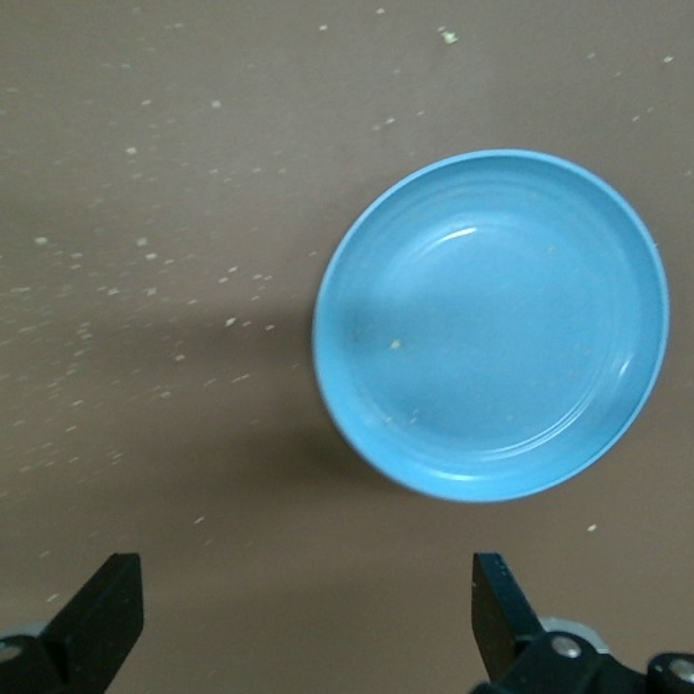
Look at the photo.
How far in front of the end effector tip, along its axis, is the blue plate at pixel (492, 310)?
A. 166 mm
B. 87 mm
A
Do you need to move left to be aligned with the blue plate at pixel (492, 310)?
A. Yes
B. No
B
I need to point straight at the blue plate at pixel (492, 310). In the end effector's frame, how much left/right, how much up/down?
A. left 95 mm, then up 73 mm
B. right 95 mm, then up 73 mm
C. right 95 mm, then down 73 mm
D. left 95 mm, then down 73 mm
B
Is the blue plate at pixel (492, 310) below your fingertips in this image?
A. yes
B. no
B
